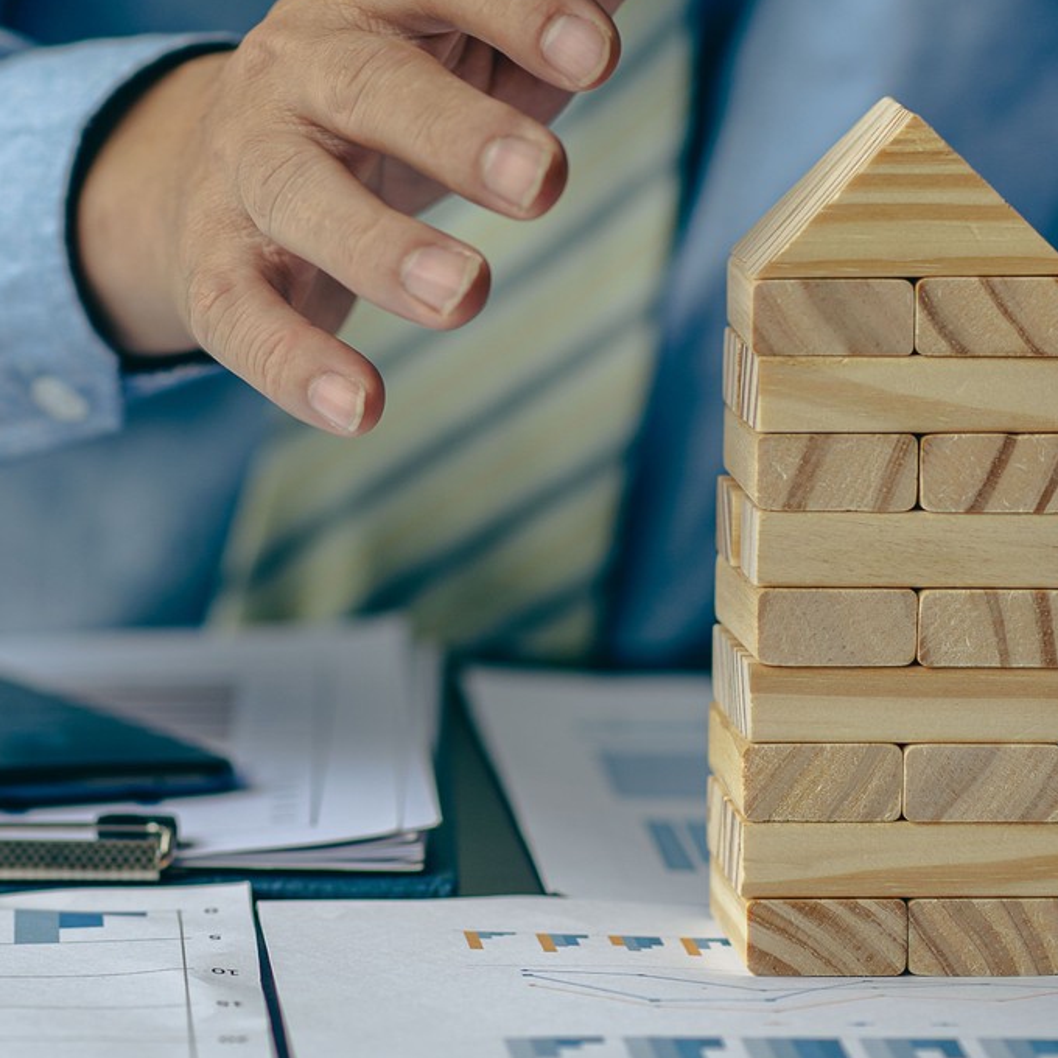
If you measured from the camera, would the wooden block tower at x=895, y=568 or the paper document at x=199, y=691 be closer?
the wooden block tower
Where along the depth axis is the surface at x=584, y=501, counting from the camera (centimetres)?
90.6 cm
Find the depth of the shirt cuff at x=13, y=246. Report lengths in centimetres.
72.2 cm
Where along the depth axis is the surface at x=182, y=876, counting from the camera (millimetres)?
640 mm
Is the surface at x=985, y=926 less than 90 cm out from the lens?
yes
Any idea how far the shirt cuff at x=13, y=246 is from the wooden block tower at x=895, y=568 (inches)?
8.7 in
